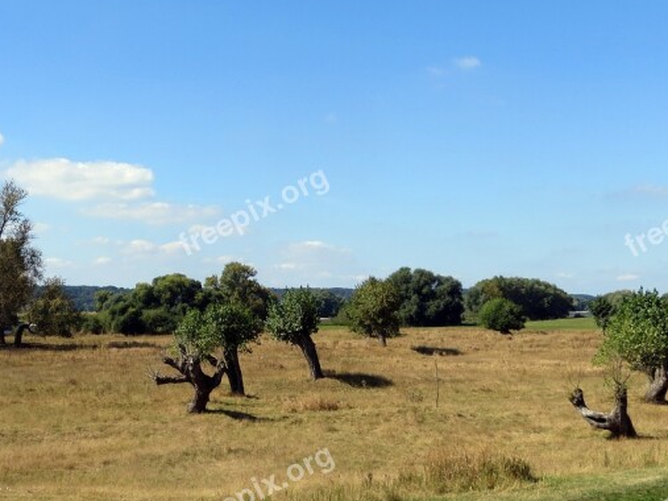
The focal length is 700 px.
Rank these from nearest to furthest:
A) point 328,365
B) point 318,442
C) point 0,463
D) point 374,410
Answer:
point 0,463 → point 318,442 → point 374,410 → point 328,365

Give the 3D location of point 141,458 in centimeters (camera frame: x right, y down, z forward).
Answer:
(-702, 757, 2503)

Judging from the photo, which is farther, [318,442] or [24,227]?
[24,227]

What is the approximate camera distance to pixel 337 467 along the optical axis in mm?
23999

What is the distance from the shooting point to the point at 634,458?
71.5 ft

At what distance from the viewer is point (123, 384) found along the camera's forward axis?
42.5 metres

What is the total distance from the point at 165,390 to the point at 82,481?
66.1 ft

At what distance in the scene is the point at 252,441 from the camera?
95.1ft

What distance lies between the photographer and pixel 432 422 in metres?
33.2

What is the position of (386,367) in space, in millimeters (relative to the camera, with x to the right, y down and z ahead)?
(4054, 9098, 54822)

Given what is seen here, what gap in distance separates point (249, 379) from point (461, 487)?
31223 mm

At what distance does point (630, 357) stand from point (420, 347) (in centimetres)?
3801

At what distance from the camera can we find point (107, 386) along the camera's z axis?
41.4 m

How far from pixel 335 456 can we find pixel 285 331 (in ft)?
78.8

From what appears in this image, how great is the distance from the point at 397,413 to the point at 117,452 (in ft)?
48.8

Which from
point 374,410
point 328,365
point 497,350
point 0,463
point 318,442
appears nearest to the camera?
point 0,463

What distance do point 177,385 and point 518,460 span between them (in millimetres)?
29096

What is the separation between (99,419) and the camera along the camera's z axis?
107ft

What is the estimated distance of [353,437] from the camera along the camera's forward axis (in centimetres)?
2984

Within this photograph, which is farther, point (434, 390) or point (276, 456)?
point (434, 390)

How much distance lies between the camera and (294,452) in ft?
86.8

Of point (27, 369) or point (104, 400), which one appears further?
point (27, 369)

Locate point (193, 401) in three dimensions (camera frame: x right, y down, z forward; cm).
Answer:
(-722, 772, 3531)
